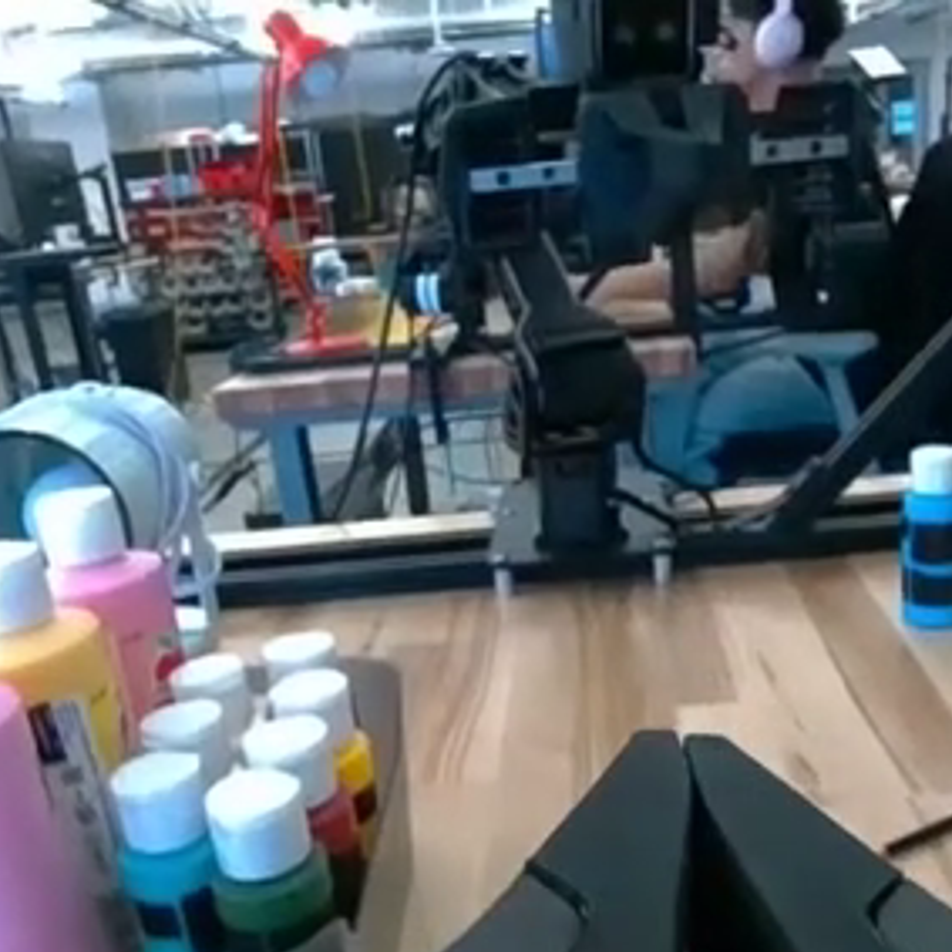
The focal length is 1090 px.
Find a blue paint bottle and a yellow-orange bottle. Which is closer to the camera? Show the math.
Blue paint bottle: pixel (930, 553), depth ≈ 60.7 cm
Yellow-orange bottle: pixel (31, 644), depth ≈ 32.8 cm
Compare the depths: 32.8 < 60.7
Answer: yellow-orange bottle
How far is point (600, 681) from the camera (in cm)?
60.1
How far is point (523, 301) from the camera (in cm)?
72.0
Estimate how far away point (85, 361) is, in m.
4.649
